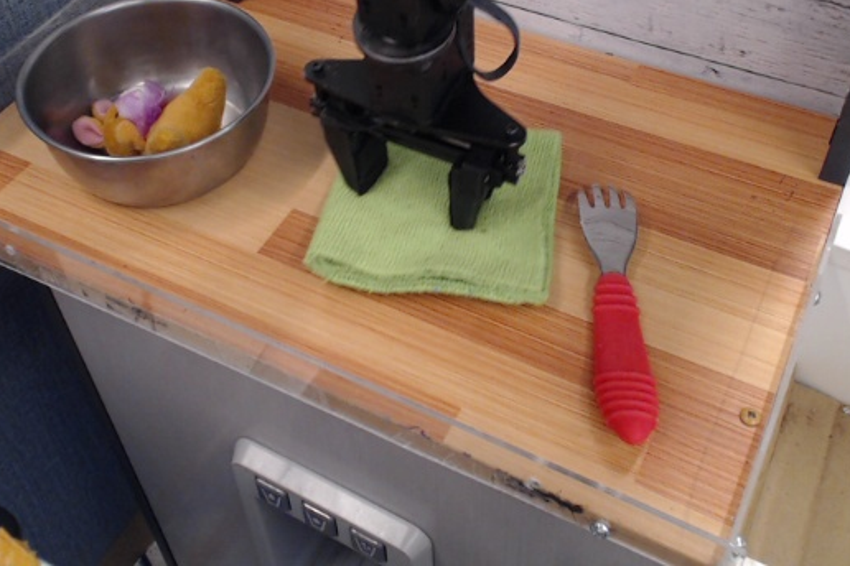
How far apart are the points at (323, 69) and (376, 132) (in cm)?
3.6
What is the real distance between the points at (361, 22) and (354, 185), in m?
0.110
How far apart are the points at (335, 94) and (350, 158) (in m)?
0.031
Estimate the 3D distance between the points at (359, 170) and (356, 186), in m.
0.011
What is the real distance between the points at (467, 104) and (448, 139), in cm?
2.0
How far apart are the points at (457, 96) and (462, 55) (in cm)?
1.7
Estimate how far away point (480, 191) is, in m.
0.428
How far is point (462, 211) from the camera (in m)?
0.446
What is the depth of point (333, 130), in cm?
44.4
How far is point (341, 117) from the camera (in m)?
0.441
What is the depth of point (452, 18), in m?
0.374
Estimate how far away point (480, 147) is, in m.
0.421
